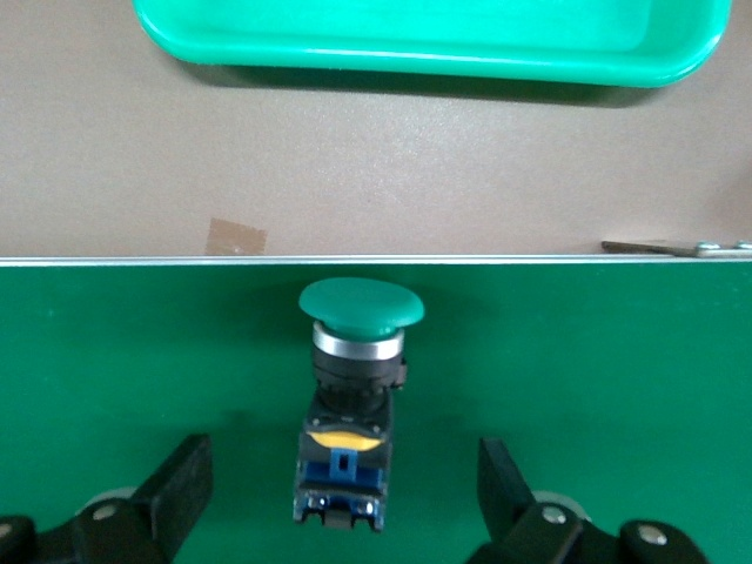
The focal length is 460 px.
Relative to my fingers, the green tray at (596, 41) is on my right.
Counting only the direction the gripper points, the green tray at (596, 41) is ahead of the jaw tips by 69 mm.
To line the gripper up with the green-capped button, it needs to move 4 mm to the right.
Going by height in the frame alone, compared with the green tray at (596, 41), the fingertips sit lower.
